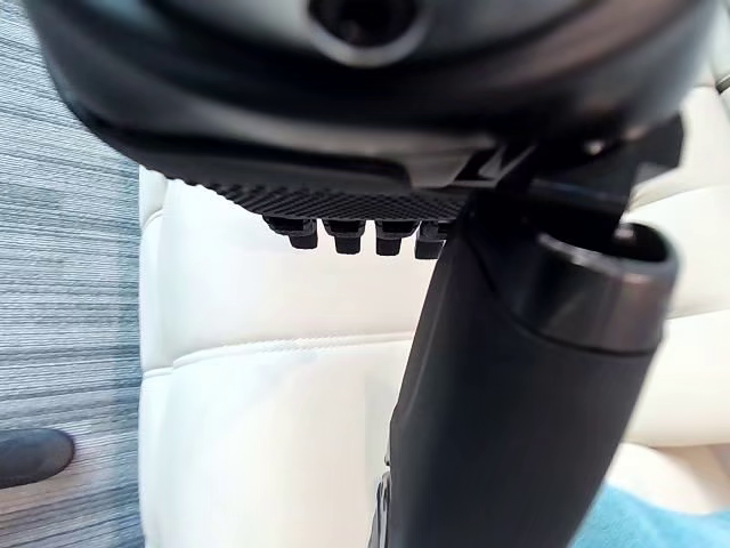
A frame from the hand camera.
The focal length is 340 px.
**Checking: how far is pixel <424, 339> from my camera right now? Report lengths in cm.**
about 6.8 cm

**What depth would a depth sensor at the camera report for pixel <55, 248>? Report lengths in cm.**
about 52.7 cm

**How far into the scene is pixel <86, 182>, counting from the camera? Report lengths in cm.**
about 56.6 cm

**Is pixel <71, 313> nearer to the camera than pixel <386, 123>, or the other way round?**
pixel <386, 123>

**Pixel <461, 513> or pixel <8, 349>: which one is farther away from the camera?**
pixel <8, 349>

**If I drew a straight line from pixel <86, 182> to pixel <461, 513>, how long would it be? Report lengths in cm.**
about 74.9 cm

